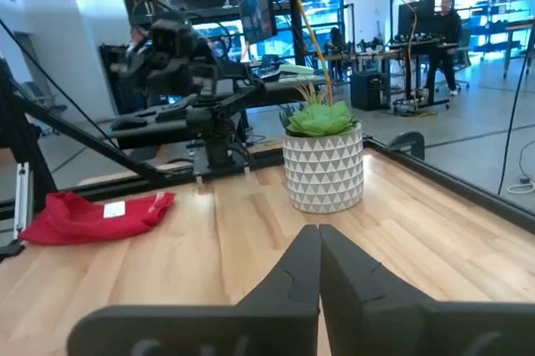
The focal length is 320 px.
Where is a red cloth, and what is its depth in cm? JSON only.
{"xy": [70, 222], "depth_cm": 49.6}
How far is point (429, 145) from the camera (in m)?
3.223
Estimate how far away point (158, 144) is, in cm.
106.0
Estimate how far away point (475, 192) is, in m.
0.499
